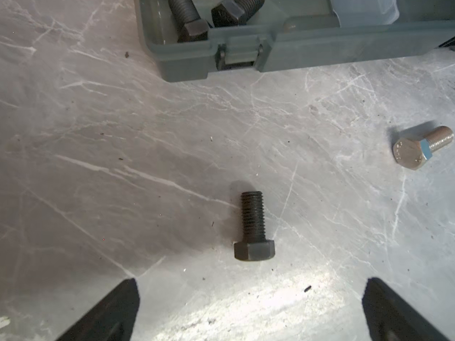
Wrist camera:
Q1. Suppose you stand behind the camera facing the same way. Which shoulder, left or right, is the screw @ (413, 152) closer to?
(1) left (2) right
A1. (2)

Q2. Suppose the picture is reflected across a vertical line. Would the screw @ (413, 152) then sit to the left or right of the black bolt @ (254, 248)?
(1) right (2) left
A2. (2)

